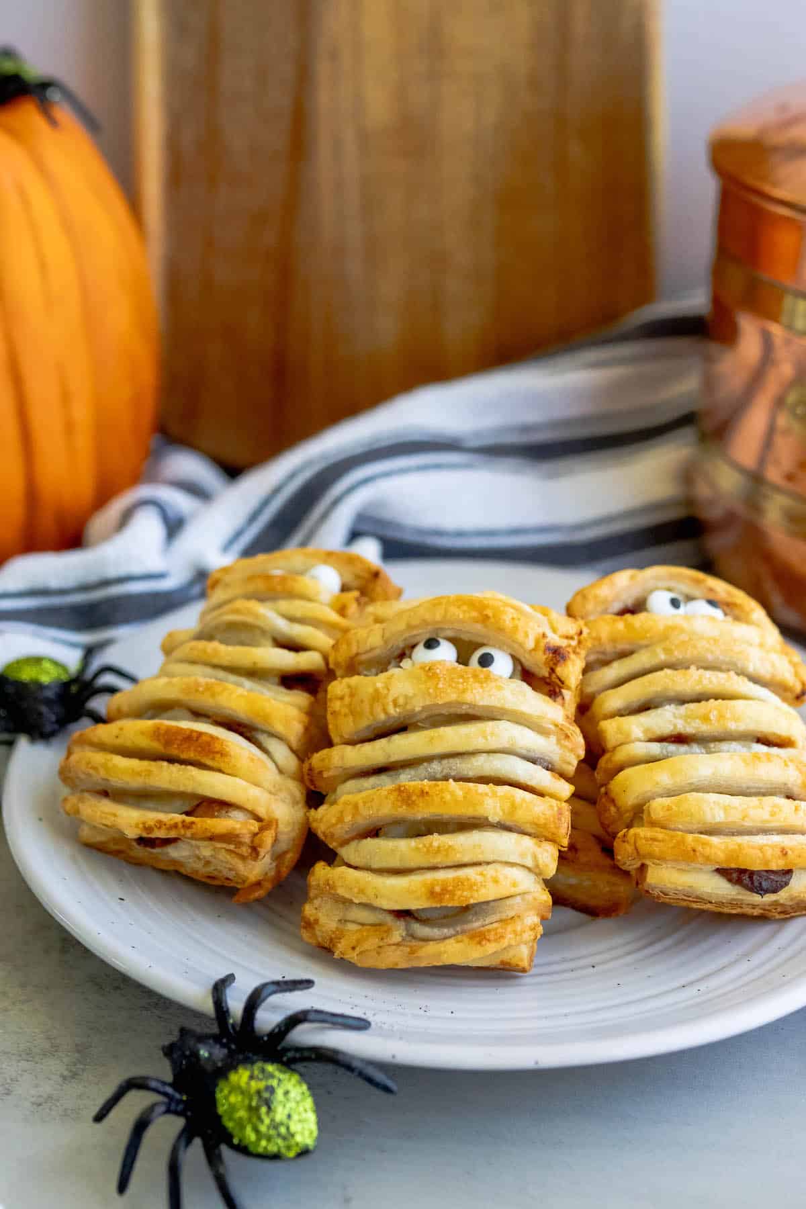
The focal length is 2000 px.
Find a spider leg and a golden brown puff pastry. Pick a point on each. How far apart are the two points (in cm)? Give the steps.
Spider leg: at (341, 1062), depth ≈ 42.1 cm
Golden brown puff pastry: at (444, 786), depth ≈ 45.1 cm
Difference across the image ≈ 6.0 cm
Depth difference = 45.1 - 42.1 = 3.0 cm
Distance = √(difference across the image² + depth difference²) = √(6.0² + 3.0²) = 6.7 cm
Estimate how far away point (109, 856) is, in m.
0.491
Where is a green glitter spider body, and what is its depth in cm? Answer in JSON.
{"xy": [267, 1110], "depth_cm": 41.3}
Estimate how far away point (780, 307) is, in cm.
60.0
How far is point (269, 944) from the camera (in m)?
0.469
